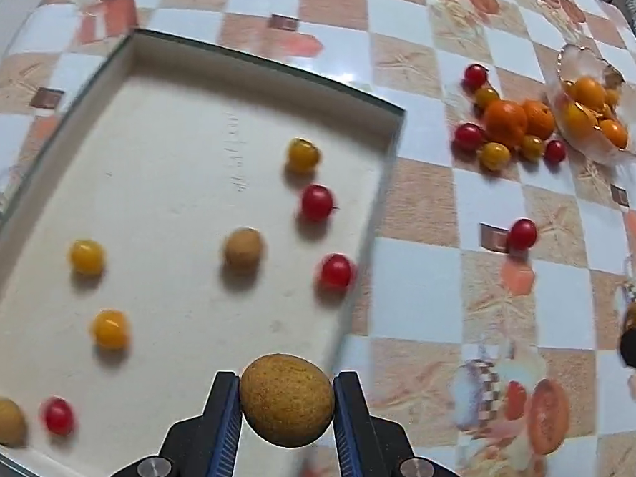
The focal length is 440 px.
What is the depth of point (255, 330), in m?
0.254
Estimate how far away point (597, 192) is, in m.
0.328
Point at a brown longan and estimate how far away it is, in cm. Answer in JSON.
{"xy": [287, 400], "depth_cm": 10.7}
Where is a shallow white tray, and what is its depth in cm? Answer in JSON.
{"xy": [169, 126], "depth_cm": 28.8}
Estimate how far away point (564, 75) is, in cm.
35.0
